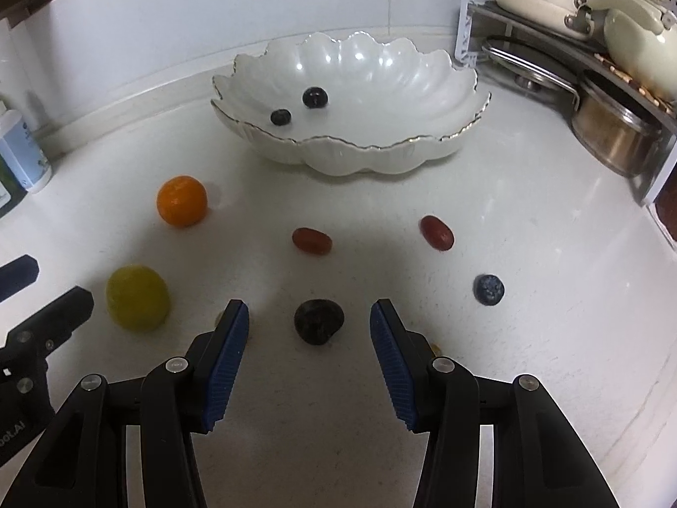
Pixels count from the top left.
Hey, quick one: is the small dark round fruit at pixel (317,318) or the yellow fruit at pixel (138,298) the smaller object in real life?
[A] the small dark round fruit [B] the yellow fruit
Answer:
A
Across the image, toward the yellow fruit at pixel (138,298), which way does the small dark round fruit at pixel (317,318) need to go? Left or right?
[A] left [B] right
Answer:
A
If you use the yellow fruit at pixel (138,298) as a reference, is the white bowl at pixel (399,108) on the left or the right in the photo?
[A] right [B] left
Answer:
A
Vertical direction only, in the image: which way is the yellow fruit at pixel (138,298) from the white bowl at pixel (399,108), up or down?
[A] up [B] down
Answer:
B
